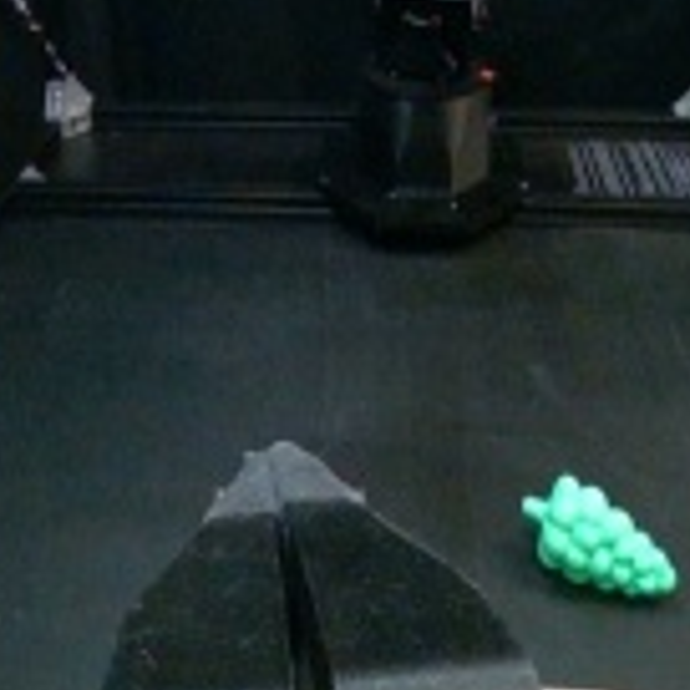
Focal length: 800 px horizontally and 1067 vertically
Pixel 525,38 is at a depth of 1017mm.
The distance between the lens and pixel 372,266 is 752mm.
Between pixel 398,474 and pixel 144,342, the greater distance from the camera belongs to pixel 144,342.
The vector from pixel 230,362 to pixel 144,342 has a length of 84mm.
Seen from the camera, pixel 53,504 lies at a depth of 538mm.
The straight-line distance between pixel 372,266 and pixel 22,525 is 366mm.
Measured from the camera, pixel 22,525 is 524mm away.
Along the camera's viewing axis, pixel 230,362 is 652mm out.
